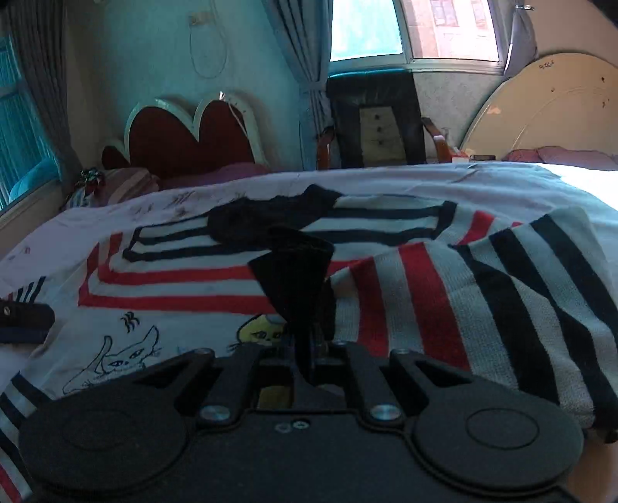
What's the distance to the red headboard at (185,139) from the camera position? Tell me briefly.
Roughly 1.63 metres.
depth check: pixel (333,142) vs pixel (327,163), which is farther
Tell me briefly.
Pixel (333,142), I'd say.
Need the closer of pixel (298,156) and pixel (307,109) to the camera. Tell me briefly.
Pixel (307,109), I think.
What's the range from the camera to the dark armchair at (375,116)? Answer in a sentence.
The dark armchair at (375,116) sits about 1.27 metres away.
